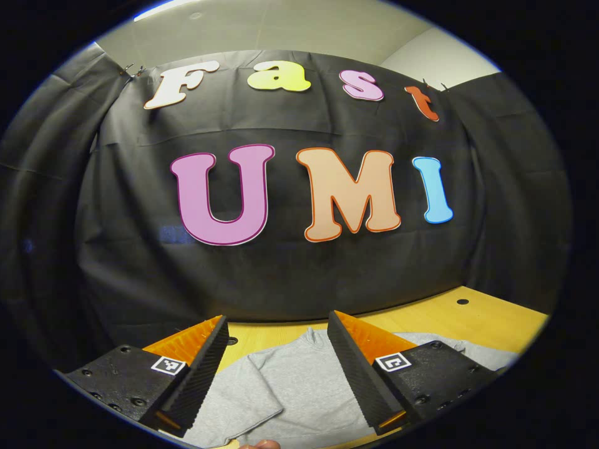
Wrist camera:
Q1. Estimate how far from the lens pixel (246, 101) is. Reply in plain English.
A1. From the viewpoint of this photo, pixel (246, 101) is 54.6 cm away.

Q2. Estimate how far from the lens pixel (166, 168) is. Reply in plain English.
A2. From the viewpoint of this photo, pixel (166, 168) is 50.0 cm away.

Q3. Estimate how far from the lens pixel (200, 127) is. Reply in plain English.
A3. From the viewpoint of this photo, pixel (200, 127) is 51.7 cm away.

